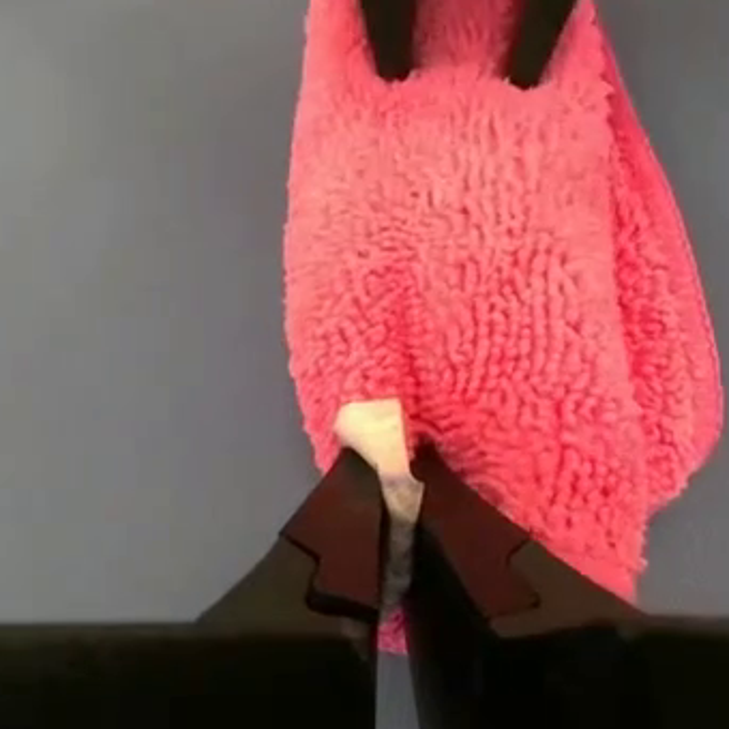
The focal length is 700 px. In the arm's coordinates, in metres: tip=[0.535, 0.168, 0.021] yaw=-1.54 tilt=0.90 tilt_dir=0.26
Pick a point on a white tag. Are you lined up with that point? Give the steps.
White tag: pixel (369, 438)
Where the gripper would land if it went straight down: (396, 513)
Offset right in the image ≈ 0.000 m
Offset up in the image ≈ 0.004 m
Image right, in the arm's axes = (cos(yaw), sin(yaw)) = (cos(-1.54), sin(-1.54)) = (0.031, -1.000)
Image up, in the arm's axes = (-sin(yaw), cos(yaw)) = (1.000, 0.031)
Move = offset right × image right + offset up × image up = 0.000 × (0.031, -1.000) + 0.004 × (1.000, 0.031) = (0.004, 0.000) m
Goal = tip + move = (0.535, 0.168) + (0.004, 0.000) = (0.539, 0.168) m
Length of the move = √(0.004² + 0.000²) = 0.004 m
Lined up (within 0.02 m)? 0.004 < 0.02, so yes
